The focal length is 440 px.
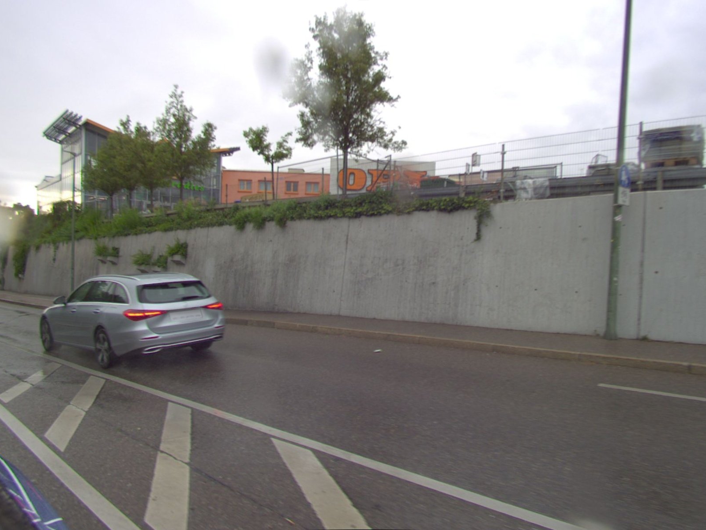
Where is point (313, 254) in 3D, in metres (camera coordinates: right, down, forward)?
(-1.12, -0.29, 12.50)

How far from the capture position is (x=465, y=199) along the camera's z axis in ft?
31.3

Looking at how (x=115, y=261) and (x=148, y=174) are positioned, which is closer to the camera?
(x=115, y=261)

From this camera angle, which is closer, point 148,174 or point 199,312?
point 199,312

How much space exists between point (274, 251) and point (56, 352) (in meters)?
6.40

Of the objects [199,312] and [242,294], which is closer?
[199,312]

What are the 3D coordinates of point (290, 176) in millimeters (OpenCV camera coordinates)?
(-6379, -8833, 45103)

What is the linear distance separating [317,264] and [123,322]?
6.34 metres

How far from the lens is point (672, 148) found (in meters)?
7.91

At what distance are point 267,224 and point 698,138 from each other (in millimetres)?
10915

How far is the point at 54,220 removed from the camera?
1391 inches

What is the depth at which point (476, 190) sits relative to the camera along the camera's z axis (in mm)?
10221

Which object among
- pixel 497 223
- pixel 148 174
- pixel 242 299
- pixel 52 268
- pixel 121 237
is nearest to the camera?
pixel 242 299

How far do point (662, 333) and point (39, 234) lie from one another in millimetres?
45118

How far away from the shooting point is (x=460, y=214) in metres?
9.66

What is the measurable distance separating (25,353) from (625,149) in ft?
37.0

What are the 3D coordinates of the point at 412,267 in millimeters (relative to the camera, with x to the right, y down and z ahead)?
(1413, 57, 10337)

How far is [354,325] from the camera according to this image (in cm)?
935

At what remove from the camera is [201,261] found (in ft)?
53.3

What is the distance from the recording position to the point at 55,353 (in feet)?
27.4

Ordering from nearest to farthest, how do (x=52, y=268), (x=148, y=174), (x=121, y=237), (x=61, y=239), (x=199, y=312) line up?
1. (x=199, y=312)
2. (x=121, y=237)
3. (x=148, y=174)
4. (x=61, y=239)
5. (x=52, y=268)

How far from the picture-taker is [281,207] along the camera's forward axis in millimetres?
13563

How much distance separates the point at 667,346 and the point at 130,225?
70.8ft
